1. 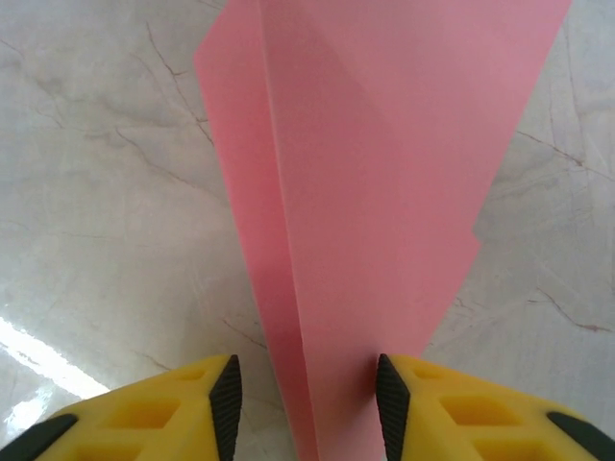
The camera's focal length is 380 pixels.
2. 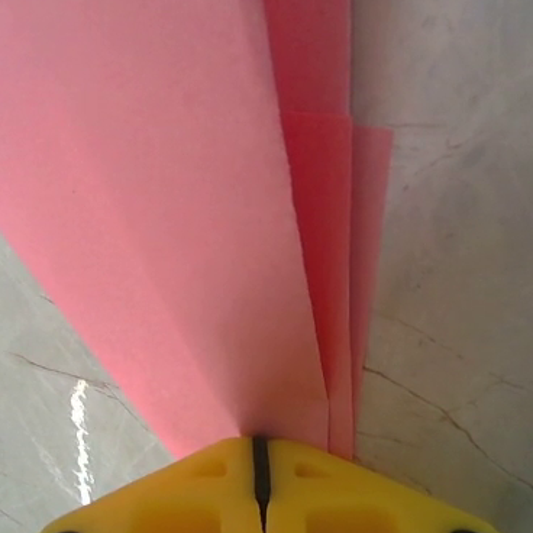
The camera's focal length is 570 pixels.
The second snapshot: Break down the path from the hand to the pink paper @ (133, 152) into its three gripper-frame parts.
left 1.9 cm, up 4.9 cm and forward 1.3 cm

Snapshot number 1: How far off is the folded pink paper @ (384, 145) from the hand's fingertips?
approximately 6.8 cm

